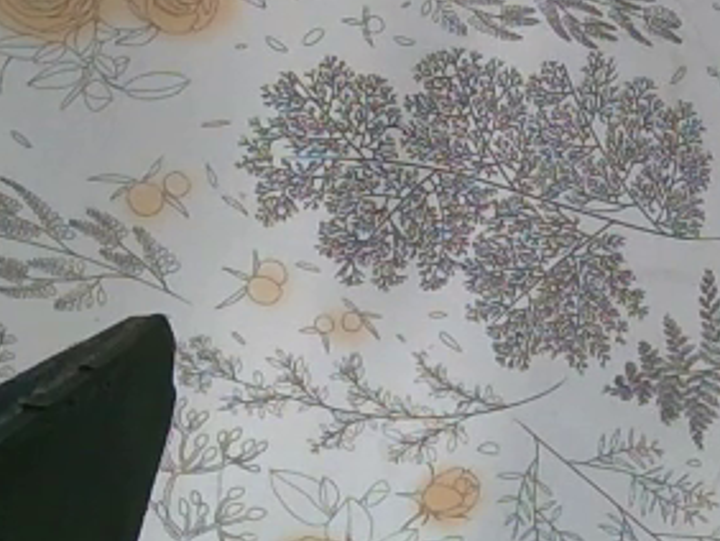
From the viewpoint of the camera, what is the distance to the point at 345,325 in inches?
13.11

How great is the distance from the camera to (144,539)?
34.2 cm

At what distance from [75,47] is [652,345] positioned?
213mm

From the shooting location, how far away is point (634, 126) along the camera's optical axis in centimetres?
32.4

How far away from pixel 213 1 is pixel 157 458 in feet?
0.680

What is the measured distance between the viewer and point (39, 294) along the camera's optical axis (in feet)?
1.093

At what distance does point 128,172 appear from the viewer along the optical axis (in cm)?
32.8

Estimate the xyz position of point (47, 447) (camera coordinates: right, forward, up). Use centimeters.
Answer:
(-3.3, 11.0, -1.9)

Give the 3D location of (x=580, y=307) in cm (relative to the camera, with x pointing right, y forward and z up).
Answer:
(7.5, 33.1, -1.2)

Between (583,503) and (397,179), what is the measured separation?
12.8 cm

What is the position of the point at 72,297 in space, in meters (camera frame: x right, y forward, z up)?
(-0.092, 0.333, -0.008)

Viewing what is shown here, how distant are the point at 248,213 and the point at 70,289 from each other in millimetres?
62

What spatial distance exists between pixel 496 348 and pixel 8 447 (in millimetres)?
245

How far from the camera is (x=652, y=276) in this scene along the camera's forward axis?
1.082ft

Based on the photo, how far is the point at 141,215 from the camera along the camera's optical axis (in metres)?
0.330

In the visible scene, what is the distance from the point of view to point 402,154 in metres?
0.326

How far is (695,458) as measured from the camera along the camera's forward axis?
1.106 ft

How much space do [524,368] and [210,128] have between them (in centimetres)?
13.0
